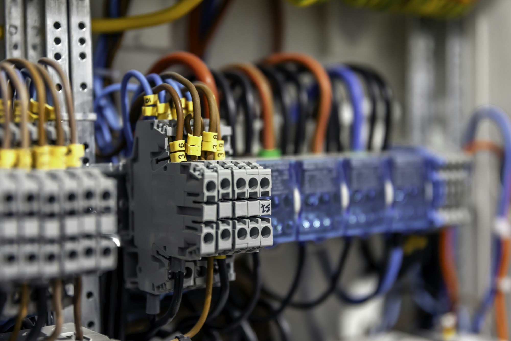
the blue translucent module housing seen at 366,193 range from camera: 371 mm
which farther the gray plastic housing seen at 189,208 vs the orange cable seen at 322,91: The orange cable
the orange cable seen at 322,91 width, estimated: 6 mm
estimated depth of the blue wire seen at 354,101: 383 mm
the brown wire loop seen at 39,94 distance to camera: 263 mm
